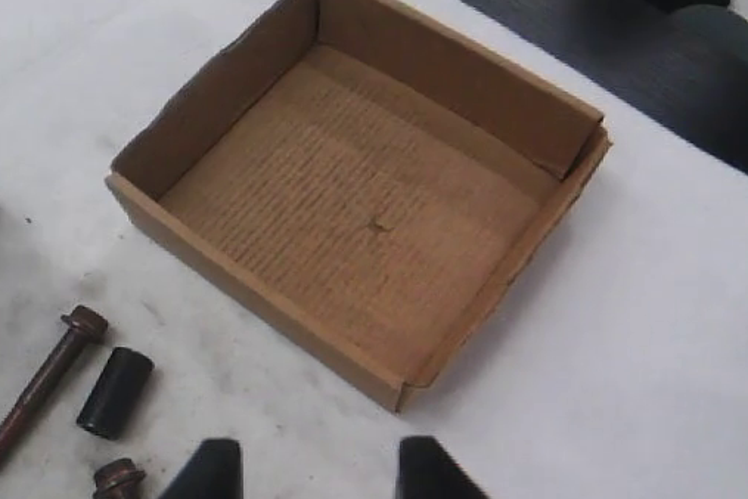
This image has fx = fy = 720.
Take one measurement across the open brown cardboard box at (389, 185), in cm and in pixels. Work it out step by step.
Actual size ≈ 16.9 cm
Edges: (214, 56), (516, 278)
Size in pixels = √((516 − 214)² + (278 − 56)²) = 375 px
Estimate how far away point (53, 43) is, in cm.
37.9
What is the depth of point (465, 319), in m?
0.299
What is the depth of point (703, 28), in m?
0.469
